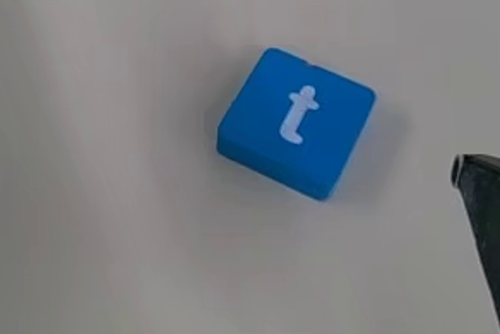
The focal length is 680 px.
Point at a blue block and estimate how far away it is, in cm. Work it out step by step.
Location: (293, 125)
Edges: (238, 94), (352, 148)
Apparent size = √((352 − 238)² + (148 − 94)²) = 126 px
Real size ≈ 3.3 cm
Depth = focal length × real size ÷ apparent size = 680 × 3.3 ÷ 126 = 17.8 cm
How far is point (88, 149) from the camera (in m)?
0.185
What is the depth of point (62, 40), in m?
0.206
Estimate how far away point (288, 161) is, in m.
0.169
